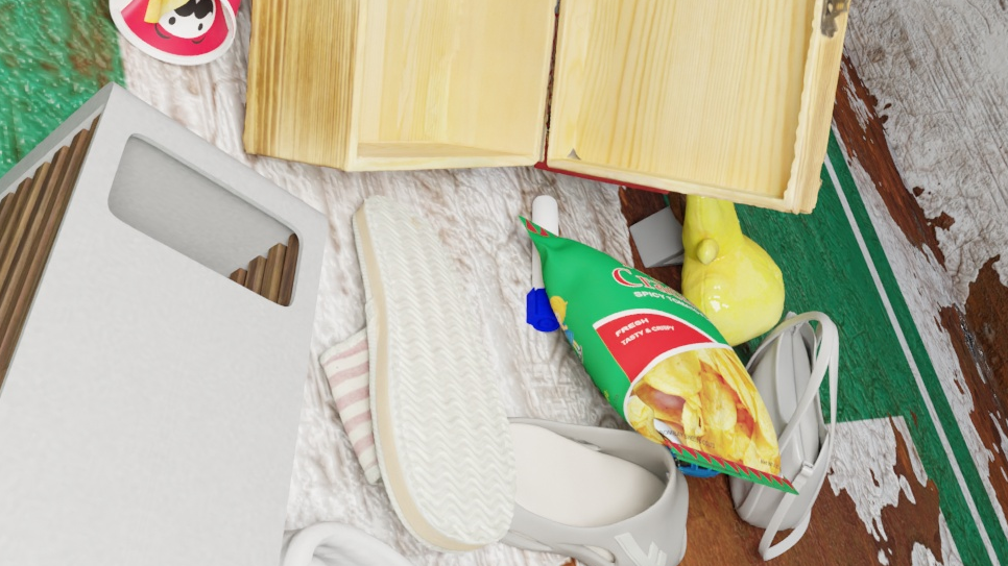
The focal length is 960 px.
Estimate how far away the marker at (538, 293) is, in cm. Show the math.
Opposite edges: (543, 194), (542, 332)
Real span across the view ≈ 11.9 cm
Span in pixels = √((543 − 542)² + (332 − 194)²) = 138 px
Depth = focal length × real span ÷ span in pixels = 960 × 11.9 ÷ 138 = 82.8 cm
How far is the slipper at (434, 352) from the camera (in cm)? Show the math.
Opposite edges: (407, 207), (450, 553)
Real span across the view ≈ 22.2 cm
Span in pixels = √((450 − 407)² + (553 − 207)²) = 349 px
Depth = focal length × real span ÷ span in pixels = 960 × 22.2 ÷ 349 = 61.1 cm
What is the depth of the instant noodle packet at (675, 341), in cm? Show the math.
Opposite edges: (536, 223), (769, 487)
Real span across the view ≈ 28.5 cm
Span in pixels = √((769 − 536)² + (487 − 223)²) = 352 px
Depth = focal length × real span ÷ span in pixels = 960 × 28.5 ÷ 352 = 77.7 cm
